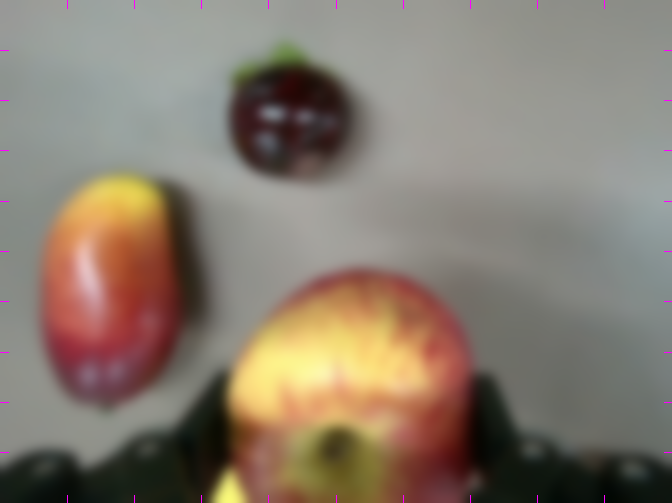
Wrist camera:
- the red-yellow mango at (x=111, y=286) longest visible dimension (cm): 11.2
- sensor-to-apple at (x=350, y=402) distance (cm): 11.9
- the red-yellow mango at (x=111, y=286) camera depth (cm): 24.2
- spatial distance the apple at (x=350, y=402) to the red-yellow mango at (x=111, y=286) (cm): 17.5
